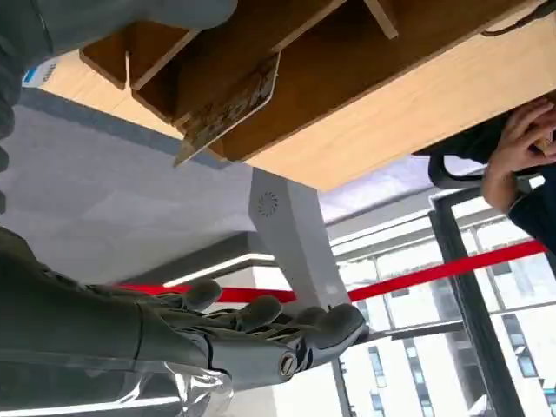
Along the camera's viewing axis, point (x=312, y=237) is 1.3 metres out.
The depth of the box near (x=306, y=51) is 0.2 metres.
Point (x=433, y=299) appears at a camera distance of 3.3 metres.
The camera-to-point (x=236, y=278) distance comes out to 3.3 metres.
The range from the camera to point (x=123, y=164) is 1.9 metres.
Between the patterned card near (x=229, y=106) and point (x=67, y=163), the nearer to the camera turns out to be the patterned card near (x=229, y=106).
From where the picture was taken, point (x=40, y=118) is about 1.5 metres away.
